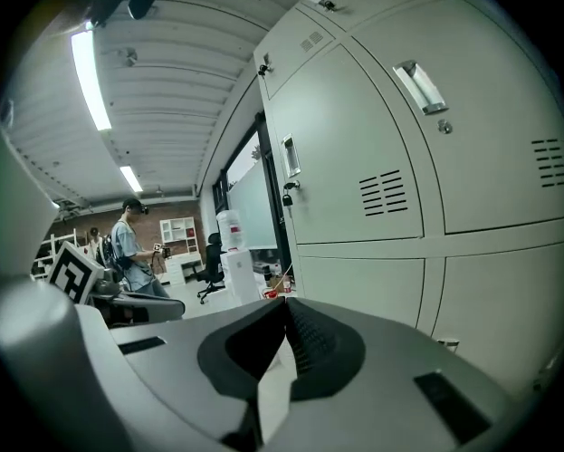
the point at (256, 216) camera range:
212.3 centimeters
line length the point at (220, 171) to the point at (256, 216):
202.9 centimeters
the point at (331, 170) distance from viewpoint:
24.7 centimeters
